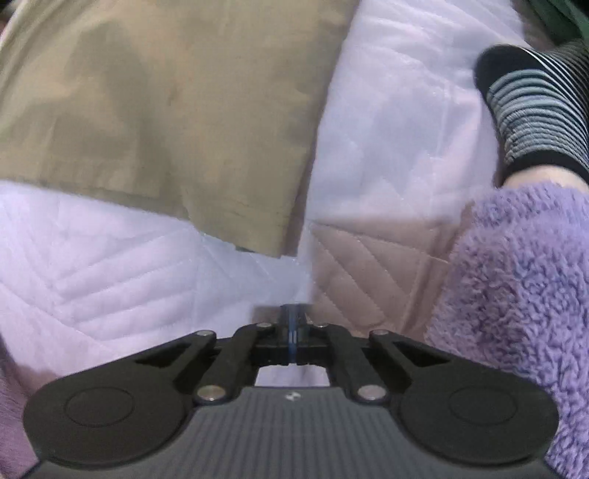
The surface at (x=215, y=48) lies at roughly 15cm from the camera.
The vector from the surface at (x=96, y=296) to the surface at (x=300, y=244) has a length of 14cm.
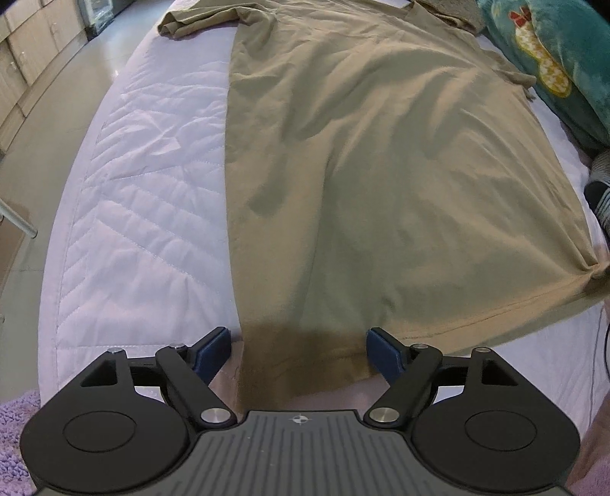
The surface at (x=307, y=119) lies at roughly 20cm from the camera.
The vector from the surface at (x=352, y=151) to the surface at (x=307, y=119) has a length of 5cm.
